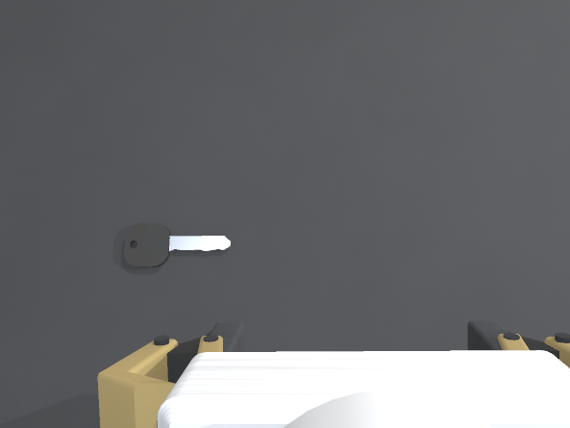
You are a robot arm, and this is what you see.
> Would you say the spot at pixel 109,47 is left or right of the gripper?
Left
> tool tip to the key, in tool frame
91 millimetres left, 23 millimetres up, 75 millimetres forward
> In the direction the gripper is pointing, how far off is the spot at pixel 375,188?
90 millimetres
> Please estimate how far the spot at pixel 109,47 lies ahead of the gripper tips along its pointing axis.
113 millimetres
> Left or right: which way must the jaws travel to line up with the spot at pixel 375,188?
Right
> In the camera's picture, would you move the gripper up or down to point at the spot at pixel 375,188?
Up
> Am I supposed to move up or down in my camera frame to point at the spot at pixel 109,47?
Up
